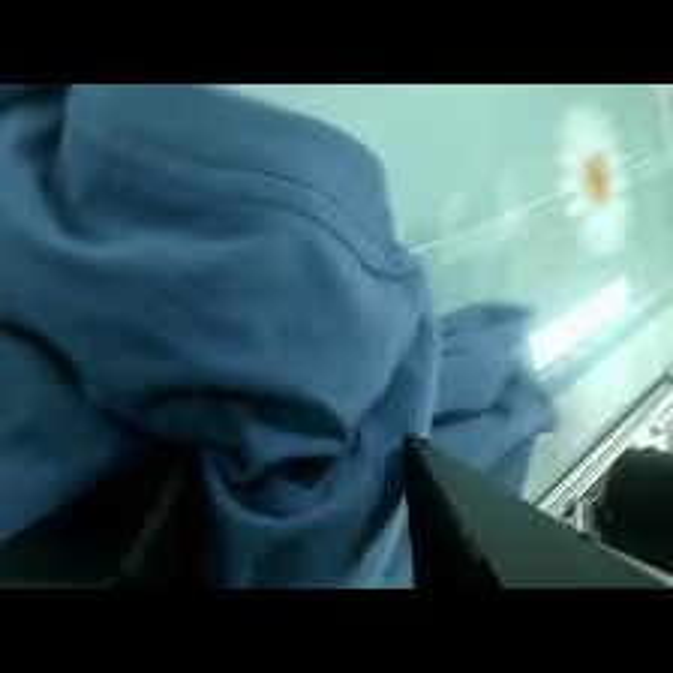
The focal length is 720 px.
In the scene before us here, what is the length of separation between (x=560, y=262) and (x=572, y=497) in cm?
16.6

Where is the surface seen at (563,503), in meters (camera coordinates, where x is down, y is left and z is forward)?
(0.104, -0.166, 0.481)

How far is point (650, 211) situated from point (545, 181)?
0.626 ft

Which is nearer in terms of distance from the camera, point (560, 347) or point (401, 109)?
point (401, 109)

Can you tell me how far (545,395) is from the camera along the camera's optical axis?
1.608 feet

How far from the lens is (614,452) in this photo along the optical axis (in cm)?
54.7

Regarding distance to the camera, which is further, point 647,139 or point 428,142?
point 647,139

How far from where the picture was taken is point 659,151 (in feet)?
2.139

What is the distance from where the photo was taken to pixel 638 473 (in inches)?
20.06

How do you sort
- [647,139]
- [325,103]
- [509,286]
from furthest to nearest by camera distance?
[647,139]
[509,286]
[325,103]

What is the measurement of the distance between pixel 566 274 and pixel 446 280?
0.154 metres

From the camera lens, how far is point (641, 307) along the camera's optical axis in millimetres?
621

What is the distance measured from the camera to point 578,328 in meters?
0.536

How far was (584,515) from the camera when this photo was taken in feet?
1.617

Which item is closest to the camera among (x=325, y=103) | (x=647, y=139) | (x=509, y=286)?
(x=325, y=103)

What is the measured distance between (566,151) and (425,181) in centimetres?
18.3

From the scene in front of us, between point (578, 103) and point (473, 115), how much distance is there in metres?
0.151

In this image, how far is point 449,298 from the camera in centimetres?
41.8

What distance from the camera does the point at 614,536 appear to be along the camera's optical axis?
0.505 m

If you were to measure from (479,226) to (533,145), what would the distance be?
0.294 feet

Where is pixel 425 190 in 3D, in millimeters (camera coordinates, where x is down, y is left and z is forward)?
(-88, -62, 401)

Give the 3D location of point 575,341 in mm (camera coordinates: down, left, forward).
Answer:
(-5, -192, 531)

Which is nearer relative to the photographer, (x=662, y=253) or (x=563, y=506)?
(x=563, y=506)
